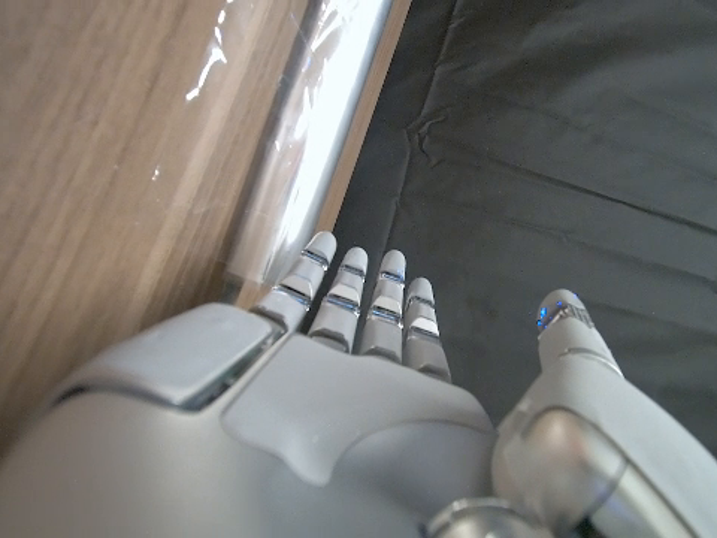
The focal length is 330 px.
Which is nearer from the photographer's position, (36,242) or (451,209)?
(36,242)

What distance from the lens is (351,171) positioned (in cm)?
52.0

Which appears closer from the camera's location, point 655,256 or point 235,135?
point 235,135

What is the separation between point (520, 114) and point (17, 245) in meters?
0.632

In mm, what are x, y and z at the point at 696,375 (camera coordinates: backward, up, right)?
(-475, -167, 573)

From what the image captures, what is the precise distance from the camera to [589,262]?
506mm

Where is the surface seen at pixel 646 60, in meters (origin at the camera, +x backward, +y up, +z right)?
(-0.544, 0.354, 0.528)

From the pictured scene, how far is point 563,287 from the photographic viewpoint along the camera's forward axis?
50.4 centimetres

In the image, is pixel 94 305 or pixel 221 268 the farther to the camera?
pixel 221 268

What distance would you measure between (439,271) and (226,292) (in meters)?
0.356

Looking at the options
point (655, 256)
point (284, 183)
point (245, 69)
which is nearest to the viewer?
point (245, 69)

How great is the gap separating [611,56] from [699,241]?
1.134ft

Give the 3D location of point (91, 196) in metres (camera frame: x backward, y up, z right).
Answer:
(-0.134, 0.023, -0.091)

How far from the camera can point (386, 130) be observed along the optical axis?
1.880 ft

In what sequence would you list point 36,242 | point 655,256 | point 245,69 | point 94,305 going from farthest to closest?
1. point 655,256
2. point 245,69
3. point 94,305
4. point 36,242

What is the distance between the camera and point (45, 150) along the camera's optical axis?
0.115m

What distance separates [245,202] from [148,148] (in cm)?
8.8

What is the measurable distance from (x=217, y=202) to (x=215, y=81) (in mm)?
59

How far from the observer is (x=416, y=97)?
0.577 m

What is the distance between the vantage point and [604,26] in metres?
0.561

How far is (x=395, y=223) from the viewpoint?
54.6cm

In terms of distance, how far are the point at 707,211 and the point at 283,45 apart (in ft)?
2.352

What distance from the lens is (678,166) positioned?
514mm
